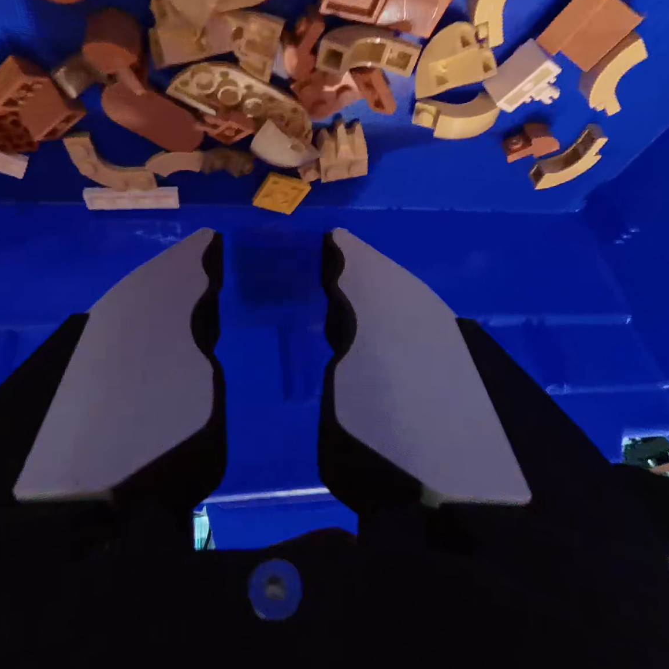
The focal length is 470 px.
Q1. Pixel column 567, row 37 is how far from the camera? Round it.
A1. about 12 cm

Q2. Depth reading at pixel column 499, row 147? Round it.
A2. about 17 cm

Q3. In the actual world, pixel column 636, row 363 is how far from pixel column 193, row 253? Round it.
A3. about 17 cm

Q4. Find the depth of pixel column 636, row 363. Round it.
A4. about 19 cm

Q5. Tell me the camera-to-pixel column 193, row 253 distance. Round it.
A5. about 11 cm

